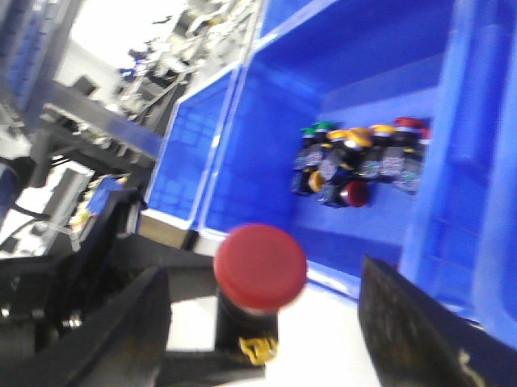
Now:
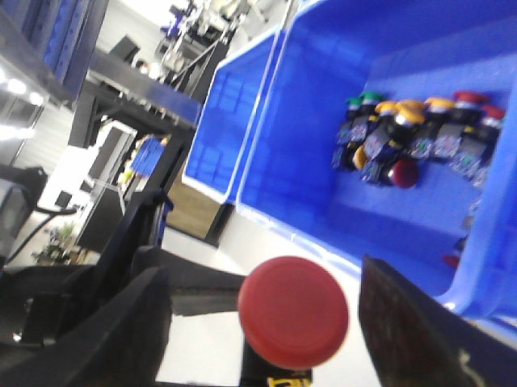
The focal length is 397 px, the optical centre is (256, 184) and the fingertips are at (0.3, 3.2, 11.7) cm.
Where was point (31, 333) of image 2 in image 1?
[18, 307]
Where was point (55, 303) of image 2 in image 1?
[41, 280]
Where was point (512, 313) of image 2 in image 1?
[453, 300]
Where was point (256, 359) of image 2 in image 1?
[227, 320]
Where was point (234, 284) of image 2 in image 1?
[209, 262]
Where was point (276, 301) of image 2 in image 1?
[245, 258]
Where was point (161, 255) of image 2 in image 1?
[140, 241]
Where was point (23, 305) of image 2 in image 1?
[9, 285]
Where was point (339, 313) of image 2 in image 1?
[299, 265]
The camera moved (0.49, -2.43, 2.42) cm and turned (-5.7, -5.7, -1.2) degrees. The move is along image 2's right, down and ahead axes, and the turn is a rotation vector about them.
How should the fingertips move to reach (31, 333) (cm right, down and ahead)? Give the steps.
In image 1: (18, 307)
Lens distortion: small
Without the rotation = (18, 307) rotated by (5.7, 5.7, 1.2) degrees = (72, 256)
Shift in y = 256 - 333 = -77 px
Pixels from centre = 256 - 184 = 72 px
Depth = (focal length * move down - pixels from centre * move ahead) / shift = (397 * (-2.43) - 72 * 2.42) / (-77) = (-964.71 - 174.24) / (-77) = -1138.95 / (-77) = 14.8 cm
Right of the camera = (x - centre x) * depth / focal length = (31 - 256) * 14.8 / 397 = -8.4 cm
Down from the camera = (y - centre y) * depth / focal length = (333 - 184) * 14.8 / 397 = 5.6 cm
Offset = (right, down, depth) - fingertips = (-8.4, 5.6, 14.8) - (0.3, 3.2, 11.7) = (-8.7, 2.4, 3.1) cm
Is that point where the fingertips would close? no
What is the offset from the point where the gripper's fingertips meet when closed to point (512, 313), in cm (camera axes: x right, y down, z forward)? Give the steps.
In image 1: (453, 300)
Lens distortion: small
Without the rotation = (453, 300) rotated by (5.7, 5.7, 1.2) degrees = (497, 268)
Shift in y = 268 - 313 = -45 px
Pixels from centre = 268 - 184 = 84 px
Depth = (focal length * move down - pixels from centre * move ahead) / shift = (397 * (-2.43) - 84 * 2.42) / (-45) = (-964.71 - 203.28) / (-45) = -1167.99 / (-45) = 26.0 cm
Right of the camera ≈ 16.6 cm
Down from the camera ≈ 8.4 cm
Offset = (right, down, depth) - fingertips = (16.6, 8.4, 26.0) - (0.3, 3.2, 11.7) = (16.3, 5.2, 14.3) cm
Is that point where the fingertips would close? no
